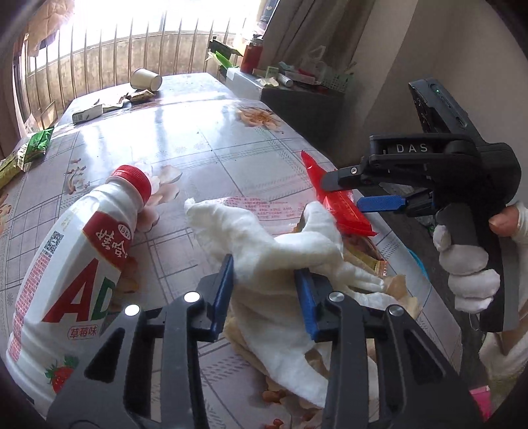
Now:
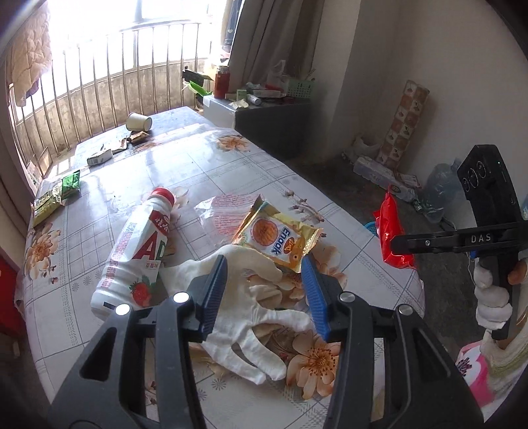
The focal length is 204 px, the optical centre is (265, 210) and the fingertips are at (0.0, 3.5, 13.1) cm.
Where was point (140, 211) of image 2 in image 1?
[77, 211]
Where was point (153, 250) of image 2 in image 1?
[85, 301]
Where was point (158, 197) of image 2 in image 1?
[119, 184]
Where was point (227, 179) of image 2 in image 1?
[245, 167]
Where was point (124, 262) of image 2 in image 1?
[31, 324]
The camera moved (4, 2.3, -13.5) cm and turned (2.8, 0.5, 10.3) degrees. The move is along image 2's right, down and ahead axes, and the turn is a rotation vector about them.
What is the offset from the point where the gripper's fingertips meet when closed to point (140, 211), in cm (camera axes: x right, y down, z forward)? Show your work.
Same point in image 1: (77, 211)
Lens distortion: too large to triangulate
Depth by eye: about 21.8 cm
Right of the camera: about -15.5 cm
Down from the camera: about 0.2 cm
From the fingertips = (right, down, depth) - fingertips = (-15.5, 0.2, 21.8) - (0.0, 3.5, 13.1) = (-15.5, -3.3, 8.7) cm
Would the fingertips close on that exact spot? no
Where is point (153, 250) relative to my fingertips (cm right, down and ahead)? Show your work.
Same point in image 1: (85, 301)
Lens distortion: too large to triangulate
Depth by eye: about 19.8 cm
Right of the camera: about -12.5 cm
Down from the camera: about 4.5 cm
From the fingertips = (right, down, depth) - fingertips = (-12.5, 4.5, 19.8) - (0.0, 3.5, 13.1) = (-12.5, 1.0, 6.7) cm
Would the fingertips close on that exact spot? no
